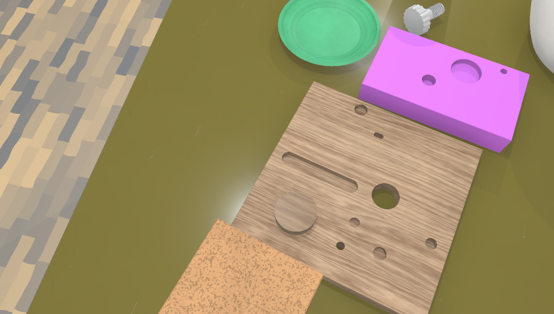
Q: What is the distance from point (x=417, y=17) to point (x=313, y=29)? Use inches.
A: 5in.
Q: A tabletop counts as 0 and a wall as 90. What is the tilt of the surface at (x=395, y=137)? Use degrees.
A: 0 deg.
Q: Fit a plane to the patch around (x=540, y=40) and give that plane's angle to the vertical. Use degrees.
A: 22 deg.
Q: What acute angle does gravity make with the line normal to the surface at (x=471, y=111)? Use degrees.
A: 0 deg.
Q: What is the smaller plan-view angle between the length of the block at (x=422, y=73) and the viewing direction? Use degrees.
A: 64 deg.
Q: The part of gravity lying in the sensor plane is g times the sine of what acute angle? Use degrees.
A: 27 deg.
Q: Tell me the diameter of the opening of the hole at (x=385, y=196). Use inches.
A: 1in.
